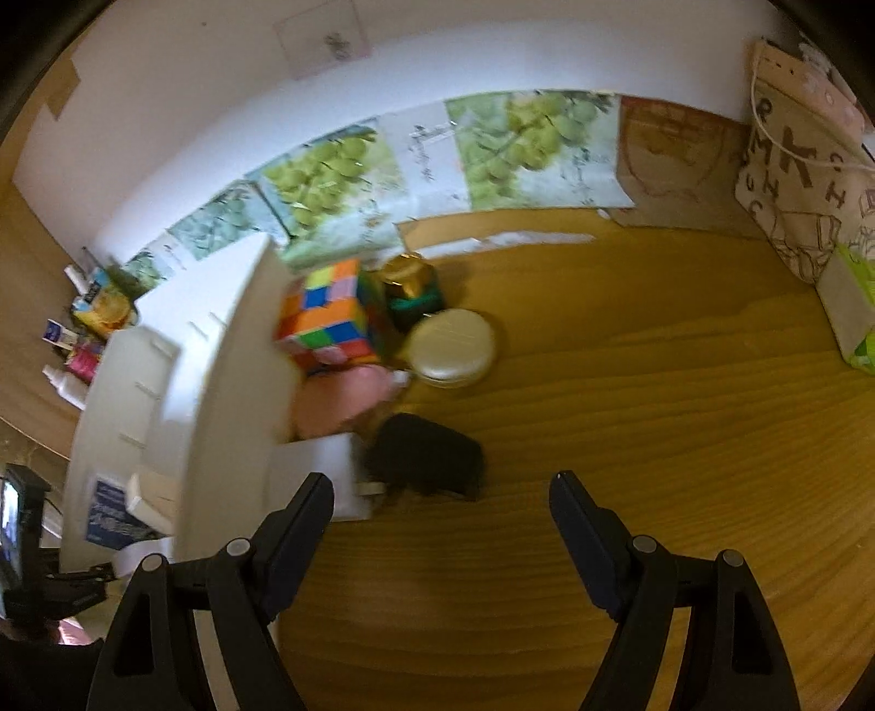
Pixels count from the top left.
Considering only width, is the gold-topped jar too wide to pass between fingers opened to 0.7 inches? (yes/no) Yes.
In the picture, does the path from the gold-topped jar to the flat white box @ (343, 460) go down or up? Down.
On screen, must the colourful cube @ (328, 318) move down or up to reach the flat white box @ (343, 460)? Down.
